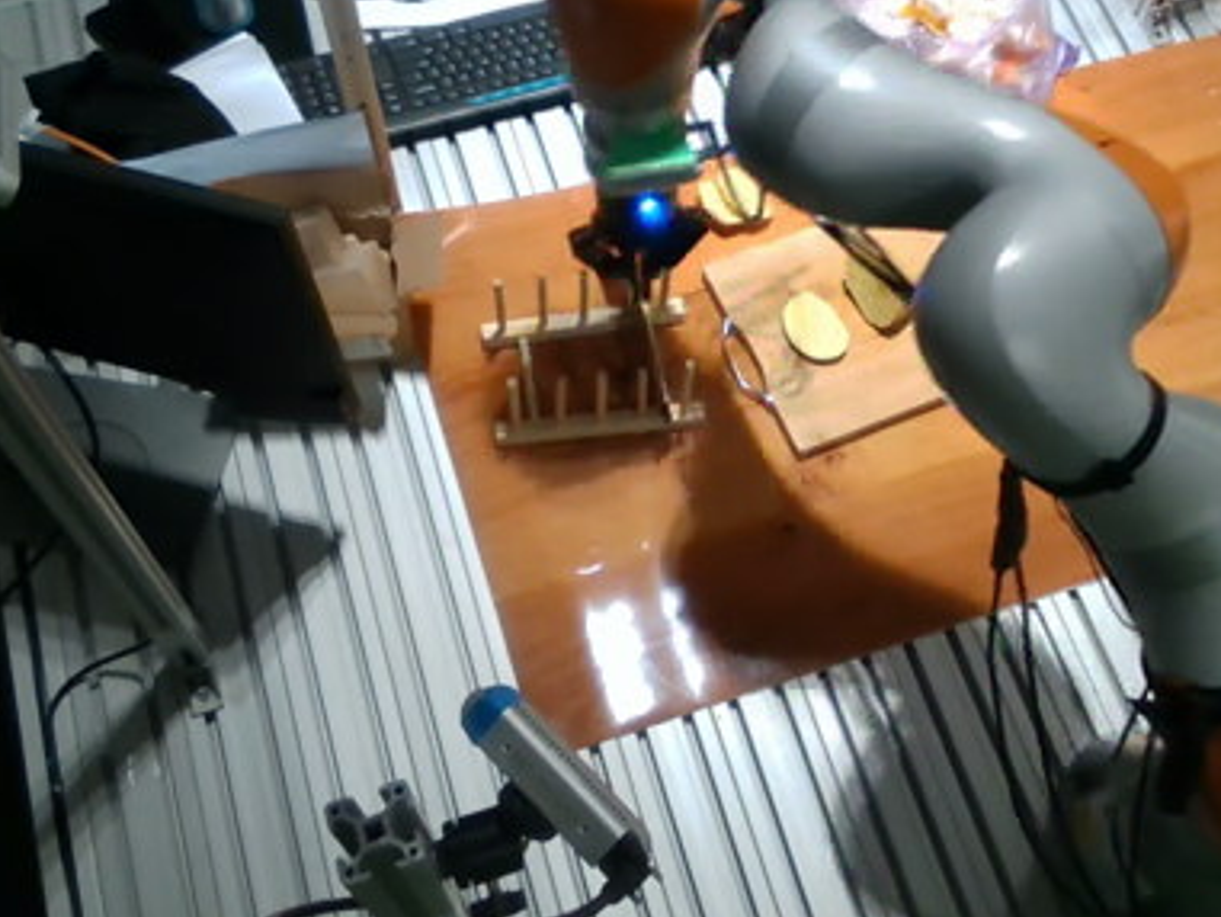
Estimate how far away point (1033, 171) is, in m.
0.94
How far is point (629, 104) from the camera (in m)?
1.12
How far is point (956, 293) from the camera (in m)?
0.89
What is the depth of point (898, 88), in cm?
95.8
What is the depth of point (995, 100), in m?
0.97
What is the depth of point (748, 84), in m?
0.98
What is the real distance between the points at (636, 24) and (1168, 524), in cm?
50.9
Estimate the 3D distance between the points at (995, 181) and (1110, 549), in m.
0.26
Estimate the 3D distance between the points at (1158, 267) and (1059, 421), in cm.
12.0
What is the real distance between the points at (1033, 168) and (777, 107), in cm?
17.4
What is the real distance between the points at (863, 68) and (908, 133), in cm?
5.2
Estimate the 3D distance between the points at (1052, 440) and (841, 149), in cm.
23.7
